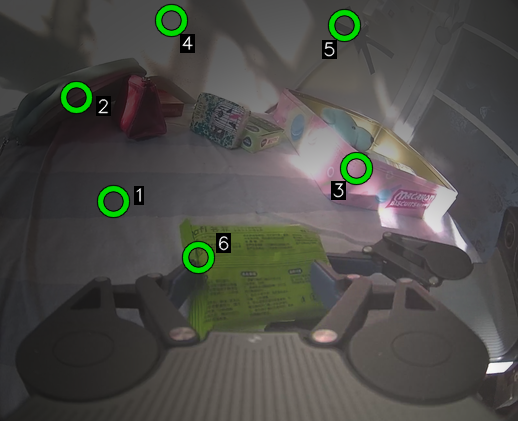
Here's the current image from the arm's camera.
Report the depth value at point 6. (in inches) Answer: Maybe 5.6 inches.
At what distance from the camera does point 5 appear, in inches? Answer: About 15.4 inches from the camera.
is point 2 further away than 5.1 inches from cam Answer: Yes
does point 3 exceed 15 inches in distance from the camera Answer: No
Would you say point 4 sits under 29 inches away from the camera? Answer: Yes
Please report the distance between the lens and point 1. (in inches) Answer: Approximately 7.2 inches.
